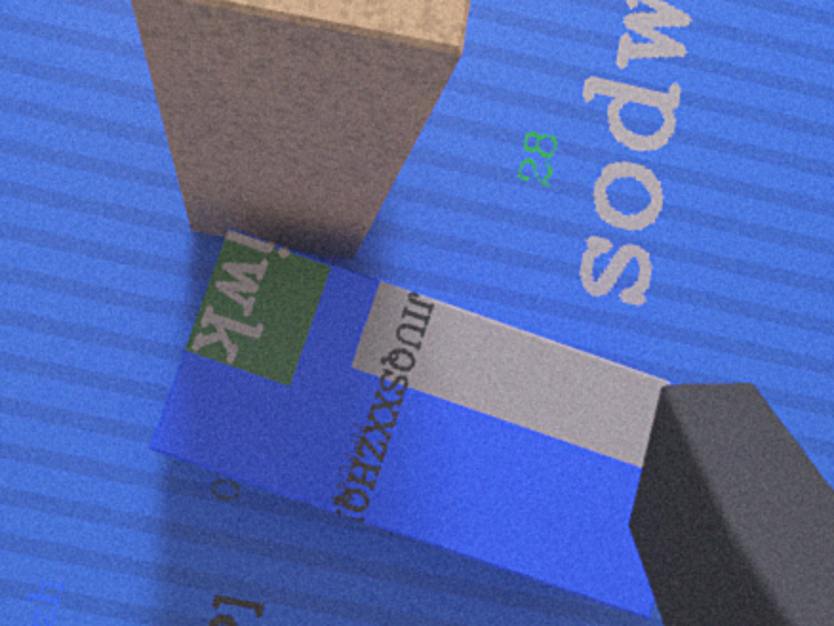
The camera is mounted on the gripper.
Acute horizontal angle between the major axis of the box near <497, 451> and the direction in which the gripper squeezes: 20°
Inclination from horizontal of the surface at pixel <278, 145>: 90°
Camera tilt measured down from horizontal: 77°
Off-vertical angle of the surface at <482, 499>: 90°
